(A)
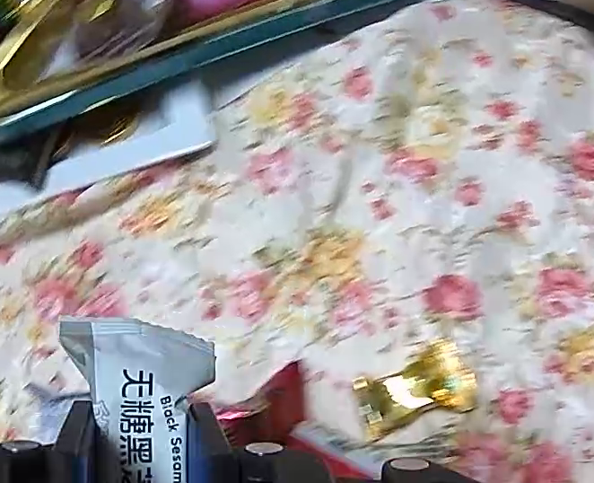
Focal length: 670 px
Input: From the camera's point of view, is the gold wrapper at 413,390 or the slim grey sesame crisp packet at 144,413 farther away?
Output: The gold wrapper.
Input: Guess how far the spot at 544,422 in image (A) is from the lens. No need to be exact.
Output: Estimated at 288 mm.
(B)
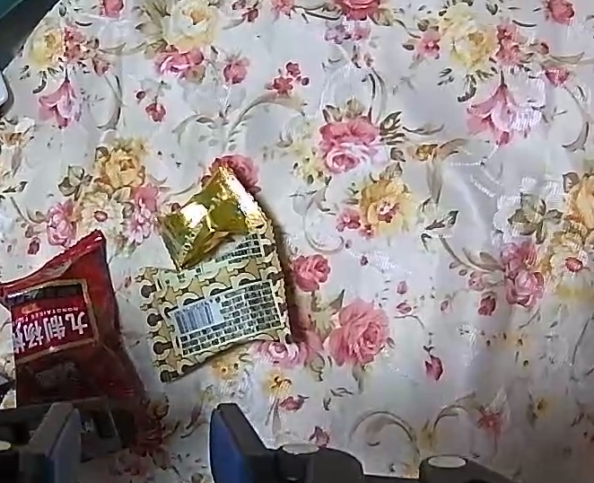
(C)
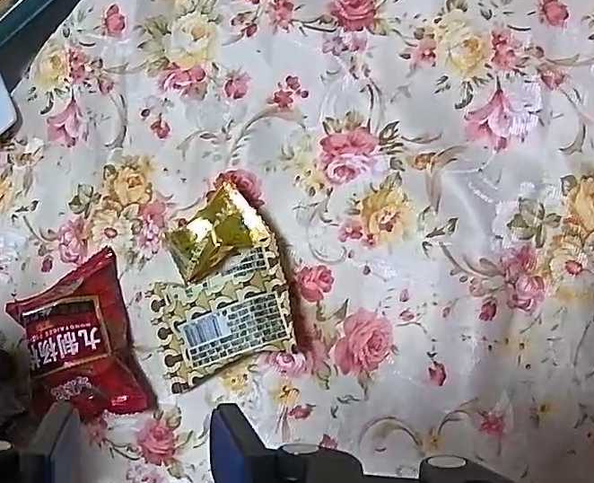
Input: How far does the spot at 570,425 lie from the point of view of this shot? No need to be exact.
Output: I'd estimate 253 mm.
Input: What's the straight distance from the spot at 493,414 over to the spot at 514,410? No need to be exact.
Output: About 9 mm, straight-line.
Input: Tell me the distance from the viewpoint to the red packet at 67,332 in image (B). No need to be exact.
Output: Depth: 299 mm.
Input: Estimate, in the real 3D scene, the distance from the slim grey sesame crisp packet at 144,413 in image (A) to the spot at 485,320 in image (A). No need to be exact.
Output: I get 221 mm.
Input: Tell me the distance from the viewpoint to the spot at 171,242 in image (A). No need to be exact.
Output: It's roughly 348 mm from the lens.
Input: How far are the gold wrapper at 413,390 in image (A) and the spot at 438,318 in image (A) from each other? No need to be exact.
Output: I'd say 38 mm.
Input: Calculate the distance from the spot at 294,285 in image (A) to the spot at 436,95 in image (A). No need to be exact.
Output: Close to 127 mm.
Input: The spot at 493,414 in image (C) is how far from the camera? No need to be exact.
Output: I'd estimate 261 mm.
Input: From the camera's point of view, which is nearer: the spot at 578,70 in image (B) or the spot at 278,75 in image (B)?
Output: Going with the spot at 578,70 in image (B).
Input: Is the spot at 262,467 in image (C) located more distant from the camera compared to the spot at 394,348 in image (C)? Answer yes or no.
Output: No.
